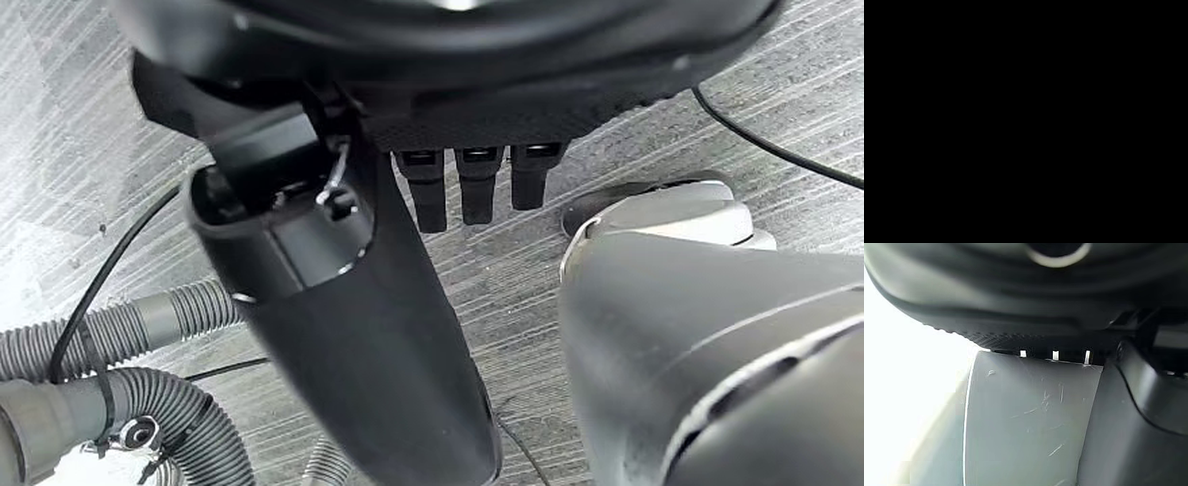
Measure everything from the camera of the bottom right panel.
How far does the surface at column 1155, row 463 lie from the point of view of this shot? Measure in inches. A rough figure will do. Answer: Roughly 2 inches.
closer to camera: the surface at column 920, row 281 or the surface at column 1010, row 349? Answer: the surface at column 920, row 281
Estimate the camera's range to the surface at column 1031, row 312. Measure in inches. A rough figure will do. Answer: The surface at column 1031, row 312 sits about 2 inches away.
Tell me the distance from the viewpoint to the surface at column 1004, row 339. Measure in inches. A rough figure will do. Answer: Maybe 3 inches.
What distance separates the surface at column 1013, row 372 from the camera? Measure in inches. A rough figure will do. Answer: Around 3 inches.
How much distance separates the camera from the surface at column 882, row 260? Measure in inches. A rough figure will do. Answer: I'd estimate 2 inches.
